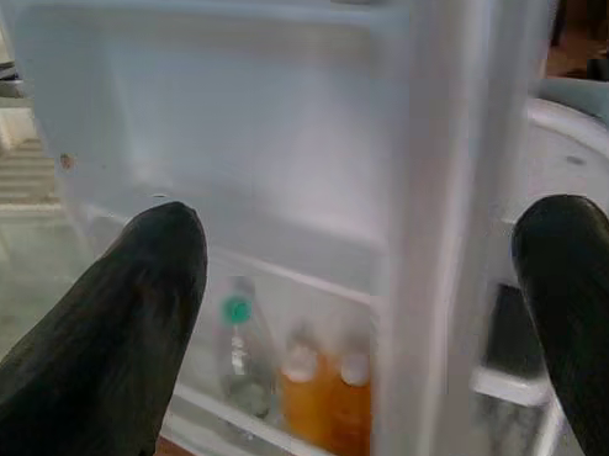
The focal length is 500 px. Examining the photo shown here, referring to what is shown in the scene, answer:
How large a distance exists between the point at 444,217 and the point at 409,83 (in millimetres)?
82

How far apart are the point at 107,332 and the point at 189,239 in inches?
1.14

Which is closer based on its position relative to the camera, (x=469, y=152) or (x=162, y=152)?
(x=469, y=152)

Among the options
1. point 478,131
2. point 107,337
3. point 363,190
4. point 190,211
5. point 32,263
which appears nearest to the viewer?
point 107,337

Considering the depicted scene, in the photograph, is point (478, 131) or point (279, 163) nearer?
point (478, 131)

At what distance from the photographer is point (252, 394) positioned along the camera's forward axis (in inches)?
22.39

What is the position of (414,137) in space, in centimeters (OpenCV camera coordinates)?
(6.1, -5.1, 27.3)

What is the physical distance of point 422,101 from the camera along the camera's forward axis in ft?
0.856

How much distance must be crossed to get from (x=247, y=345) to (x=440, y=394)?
9.13 inches

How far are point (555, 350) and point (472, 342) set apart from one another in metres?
0.293

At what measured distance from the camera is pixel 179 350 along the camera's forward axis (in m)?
0.086

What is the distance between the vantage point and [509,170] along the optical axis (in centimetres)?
28.5

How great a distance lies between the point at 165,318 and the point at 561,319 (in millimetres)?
65

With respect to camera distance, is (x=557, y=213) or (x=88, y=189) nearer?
(x=557, y=213)

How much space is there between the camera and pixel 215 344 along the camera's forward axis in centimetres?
61.3

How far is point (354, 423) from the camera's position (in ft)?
1.604

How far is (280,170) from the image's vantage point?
42.3 centimetres

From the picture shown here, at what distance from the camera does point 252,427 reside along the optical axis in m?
0.550

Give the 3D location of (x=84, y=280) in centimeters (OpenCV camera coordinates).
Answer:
(-3.2, 0.8, 7.5)

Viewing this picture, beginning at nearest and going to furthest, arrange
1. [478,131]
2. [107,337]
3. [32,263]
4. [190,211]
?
1. [107,337]
2. [190,211]
3. [478,131]
4. [32,263]

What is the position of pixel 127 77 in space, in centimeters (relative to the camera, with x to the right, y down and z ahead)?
(-16.4, -14.0, 46.4)

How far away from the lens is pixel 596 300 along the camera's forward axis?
0.236 feet

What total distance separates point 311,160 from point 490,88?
17.8 centimetres
